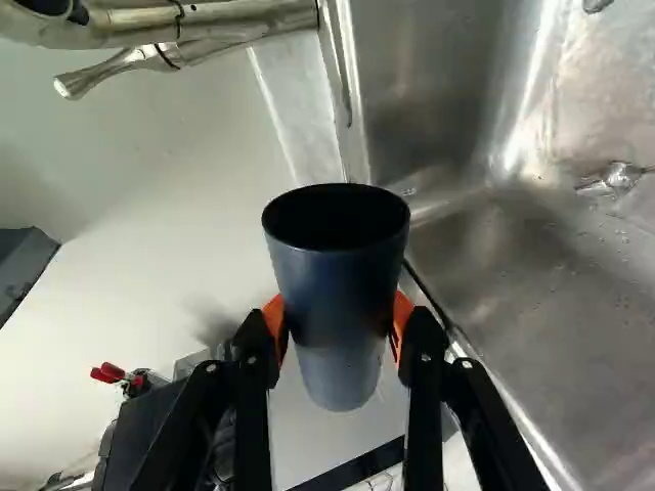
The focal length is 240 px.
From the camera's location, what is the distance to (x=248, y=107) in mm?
383

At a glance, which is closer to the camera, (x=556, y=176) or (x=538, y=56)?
(x=538, y=56)

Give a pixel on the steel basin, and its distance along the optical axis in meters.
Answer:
(542, 276), 0.263 meters

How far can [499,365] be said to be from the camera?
0.229 meters

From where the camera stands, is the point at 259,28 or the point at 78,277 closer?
the point at 259,28

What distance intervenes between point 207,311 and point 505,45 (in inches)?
29.56

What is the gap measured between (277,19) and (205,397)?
0.317m

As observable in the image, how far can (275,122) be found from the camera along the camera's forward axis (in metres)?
0.389

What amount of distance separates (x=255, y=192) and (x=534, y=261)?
1.479ft

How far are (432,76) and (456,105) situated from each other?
0.052 metres

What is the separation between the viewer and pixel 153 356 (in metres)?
0.693

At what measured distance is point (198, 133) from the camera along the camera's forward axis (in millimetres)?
384

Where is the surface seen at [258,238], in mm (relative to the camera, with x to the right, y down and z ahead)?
(-175, -36, 545)

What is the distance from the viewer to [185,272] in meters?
0.542

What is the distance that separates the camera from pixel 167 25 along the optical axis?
0.590ft

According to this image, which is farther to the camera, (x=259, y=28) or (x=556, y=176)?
(x=556, y=176)

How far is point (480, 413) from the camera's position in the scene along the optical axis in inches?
3.88

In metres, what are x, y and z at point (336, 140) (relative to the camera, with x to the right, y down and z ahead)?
(-0.001, -0.197, 0.422)

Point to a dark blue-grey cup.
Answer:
(344, 276)
